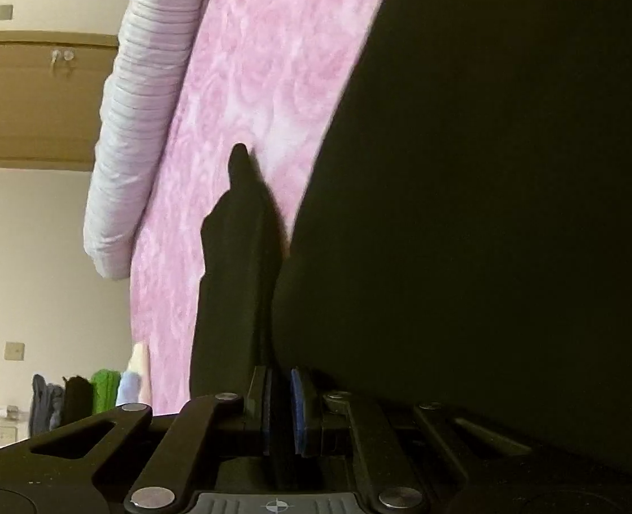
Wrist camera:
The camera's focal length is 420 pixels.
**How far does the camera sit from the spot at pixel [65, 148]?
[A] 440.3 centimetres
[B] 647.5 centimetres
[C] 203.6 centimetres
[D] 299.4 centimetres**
C

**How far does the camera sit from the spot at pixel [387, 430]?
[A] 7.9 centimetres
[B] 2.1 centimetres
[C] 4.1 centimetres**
A

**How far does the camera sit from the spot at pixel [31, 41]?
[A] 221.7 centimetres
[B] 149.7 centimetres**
B

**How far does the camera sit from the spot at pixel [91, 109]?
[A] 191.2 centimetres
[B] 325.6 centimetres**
A

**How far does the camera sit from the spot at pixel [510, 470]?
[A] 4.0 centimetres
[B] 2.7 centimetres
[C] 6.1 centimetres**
C

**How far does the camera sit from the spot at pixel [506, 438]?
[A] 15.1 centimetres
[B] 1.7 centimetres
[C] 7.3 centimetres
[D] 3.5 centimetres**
C

